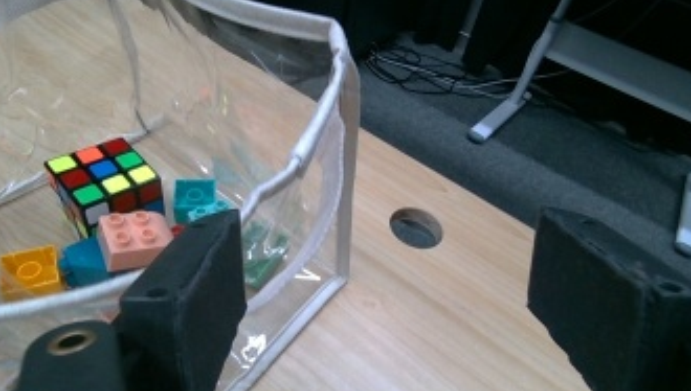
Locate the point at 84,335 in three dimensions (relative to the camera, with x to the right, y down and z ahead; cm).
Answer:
(-3.6, 1.9, 6.2)

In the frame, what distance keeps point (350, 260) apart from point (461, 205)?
14.0cm

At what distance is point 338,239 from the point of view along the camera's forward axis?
0.323 m

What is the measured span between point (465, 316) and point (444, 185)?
154mm

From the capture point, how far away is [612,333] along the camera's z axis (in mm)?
71

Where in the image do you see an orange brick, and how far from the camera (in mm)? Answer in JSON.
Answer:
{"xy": [30, 268], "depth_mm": 294}

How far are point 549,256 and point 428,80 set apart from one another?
1.959 meters

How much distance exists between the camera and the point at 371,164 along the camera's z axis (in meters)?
0.469

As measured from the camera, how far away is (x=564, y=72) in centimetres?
194.0

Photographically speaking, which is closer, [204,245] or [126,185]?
[204,245]

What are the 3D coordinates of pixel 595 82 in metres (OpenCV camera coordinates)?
(1.049, -0.475, 1.905)

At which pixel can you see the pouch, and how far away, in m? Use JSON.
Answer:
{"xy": [325, 111], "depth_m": 0.164}

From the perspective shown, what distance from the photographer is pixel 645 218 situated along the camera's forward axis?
5.135ft

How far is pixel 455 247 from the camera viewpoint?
1.338ft

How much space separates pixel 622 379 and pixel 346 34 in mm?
1696

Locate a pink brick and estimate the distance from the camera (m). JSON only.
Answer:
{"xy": [137, 237], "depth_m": 0.295}

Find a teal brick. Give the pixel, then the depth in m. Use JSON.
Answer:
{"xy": [197, 199], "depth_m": 0.359}

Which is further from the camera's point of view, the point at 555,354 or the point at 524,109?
the point at 524,109

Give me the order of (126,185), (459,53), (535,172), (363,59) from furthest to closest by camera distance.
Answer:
(459,53) > (363,59) > (535,172) > (126,185)

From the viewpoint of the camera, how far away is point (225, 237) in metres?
0.085

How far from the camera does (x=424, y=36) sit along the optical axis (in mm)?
2174
